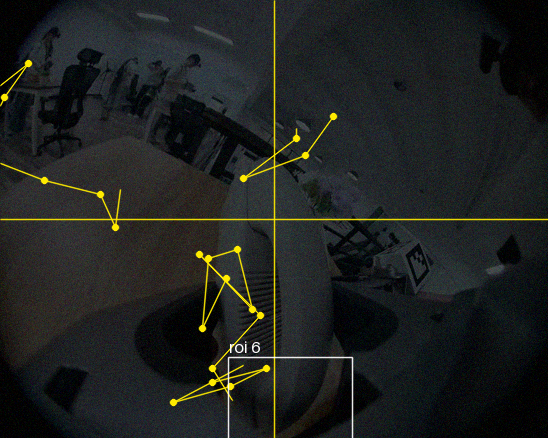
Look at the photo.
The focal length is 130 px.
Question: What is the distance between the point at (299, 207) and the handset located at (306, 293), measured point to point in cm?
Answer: 5.9

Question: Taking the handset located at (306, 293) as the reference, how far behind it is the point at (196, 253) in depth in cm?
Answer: 18.5

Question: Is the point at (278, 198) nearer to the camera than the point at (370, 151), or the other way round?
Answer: point at (278, 198)

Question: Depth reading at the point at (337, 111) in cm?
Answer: 317.3

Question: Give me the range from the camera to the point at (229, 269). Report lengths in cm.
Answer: 9.1

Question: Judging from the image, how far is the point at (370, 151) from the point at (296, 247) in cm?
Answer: 555.6

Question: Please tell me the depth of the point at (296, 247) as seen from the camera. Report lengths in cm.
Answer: 8.2

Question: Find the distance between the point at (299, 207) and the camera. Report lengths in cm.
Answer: 9.6

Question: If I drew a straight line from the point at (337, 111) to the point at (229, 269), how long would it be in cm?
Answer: 496.3

